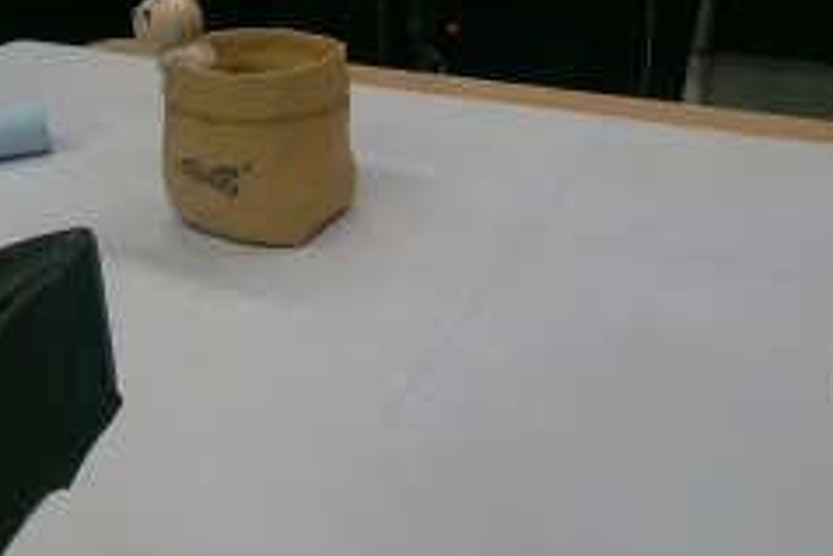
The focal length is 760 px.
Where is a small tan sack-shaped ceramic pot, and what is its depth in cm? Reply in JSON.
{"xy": [257, 152], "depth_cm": 30.1}
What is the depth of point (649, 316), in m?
0.270
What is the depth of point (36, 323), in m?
0.075
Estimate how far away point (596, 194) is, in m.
0.359
